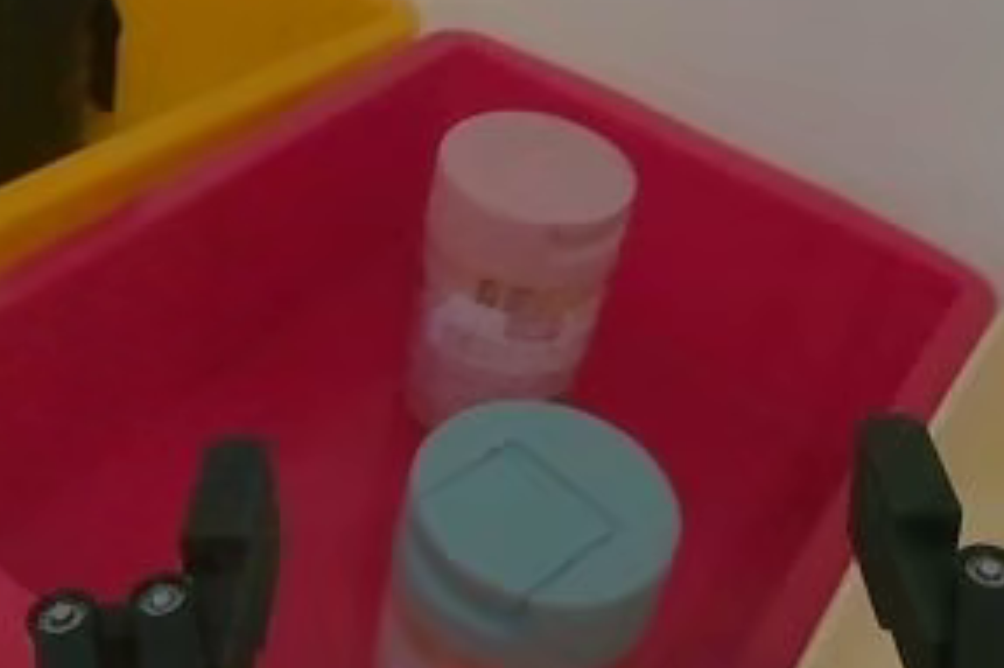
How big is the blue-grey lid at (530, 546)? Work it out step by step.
Actual size ≈ 5.1 cm
Edges: (491, 666), (576, 410)
Size in pixels = √((576 - 491)² + (666 - 410)²) = 270 px
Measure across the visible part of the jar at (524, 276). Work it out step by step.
Actual size ≈ 4.5 cm
Edges: (425, 258), (604, 291)
Size in pixels = √((604 - 425)² + (291 - 258)²) = 182 px
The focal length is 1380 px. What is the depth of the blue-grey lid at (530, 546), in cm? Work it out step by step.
Distance from the camera = focal length · actual size / size in pixels = 1380 · 5.1 / 270 = 26.1 cm
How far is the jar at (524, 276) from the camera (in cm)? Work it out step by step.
Distance from the camera = focal length · actual size / size in pixels = 1380 · 4.5 / 182 = 34.1 cm
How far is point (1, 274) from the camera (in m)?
0.291
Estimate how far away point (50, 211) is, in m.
0.313
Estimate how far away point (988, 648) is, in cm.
14.3
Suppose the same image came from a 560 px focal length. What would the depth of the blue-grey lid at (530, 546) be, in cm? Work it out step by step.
Distance from the camera = focal length · actual size / size in pixels = 560 · 5.1 / 270 = 10.6 cm
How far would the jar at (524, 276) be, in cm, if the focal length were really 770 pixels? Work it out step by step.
Distance from the camera = focal length · actual size / size in pixels = 770 · 4.5 / 182 = 19.0 cm
